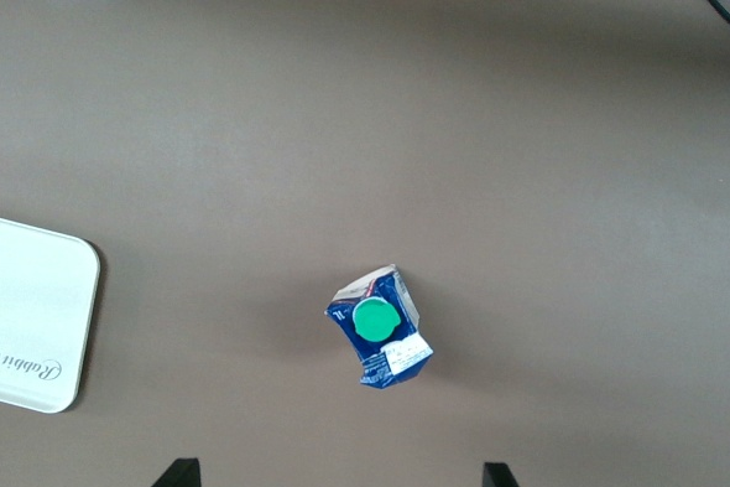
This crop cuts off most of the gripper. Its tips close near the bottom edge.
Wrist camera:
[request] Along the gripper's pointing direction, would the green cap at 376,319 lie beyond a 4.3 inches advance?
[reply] Yes.
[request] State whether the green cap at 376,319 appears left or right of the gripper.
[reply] right
